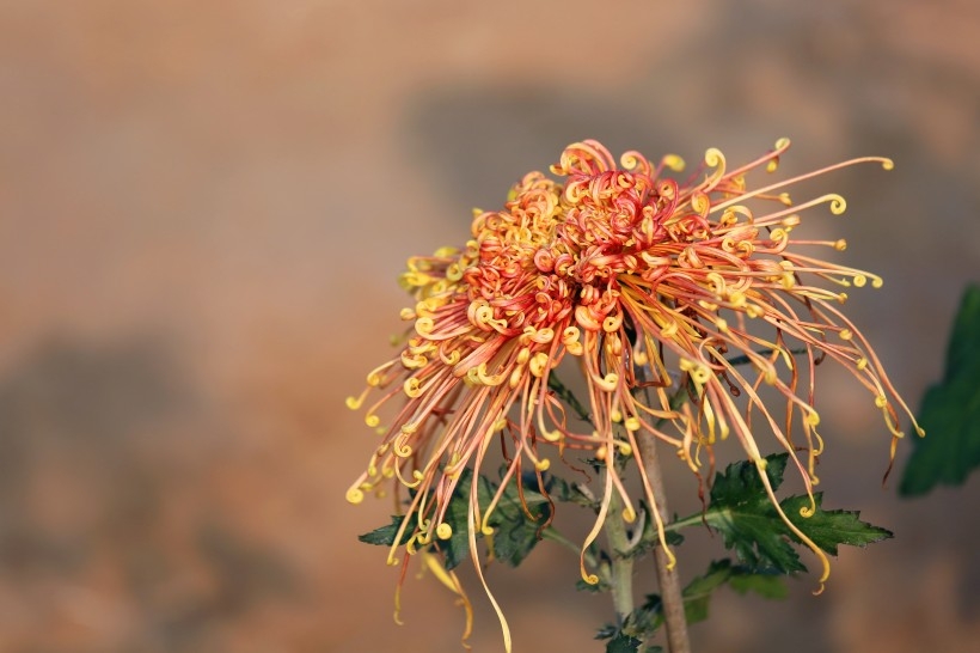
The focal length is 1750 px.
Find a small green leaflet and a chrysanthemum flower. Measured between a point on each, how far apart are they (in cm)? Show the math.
Small green leaflet: at (765, 523), depth ≈ 49.7 cm
Chrysanthemum flower: at (619, 330), depth ≈ 48.6 cm
Offset in the image plane ≈ 6.9 cm
Depth offset = 49.7 − 48.6 = 1.1 cm
Straight-line distance = √(offset in the image plane² + depth offset²) = √(6.9² + 1.1²) = 7.0 cm
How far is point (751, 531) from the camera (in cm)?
49.9
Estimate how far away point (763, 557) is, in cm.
49.3
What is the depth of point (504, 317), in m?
0.492
